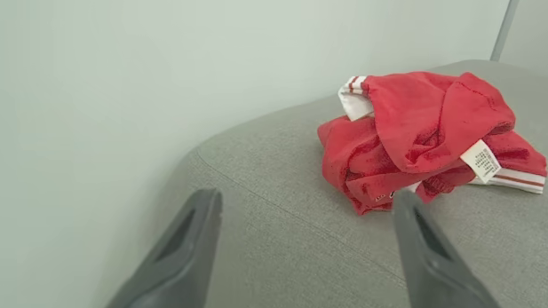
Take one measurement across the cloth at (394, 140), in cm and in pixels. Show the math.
Actual span ≈ 17.5 cm
Endpoints: (325, 149), (513, 127)
Apparent span = √((513 - 325)² + (149 - 127)²) = 189 px
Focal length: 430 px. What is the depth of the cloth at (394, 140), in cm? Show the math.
Distance from the camera = focal length × actual span / apparent span = 430 × 17.5 / 189 = 39.8 cm
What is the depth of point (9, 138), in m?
0.415
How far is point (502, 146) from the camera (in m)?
0.467
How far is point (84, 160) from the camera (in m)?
0.492
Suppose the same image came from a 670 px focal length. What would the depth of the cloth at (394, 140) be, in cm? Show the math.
Distance from the camera = focal length × actual span / apparent span = 670 × 17.5 / 189 = 62.0 cm
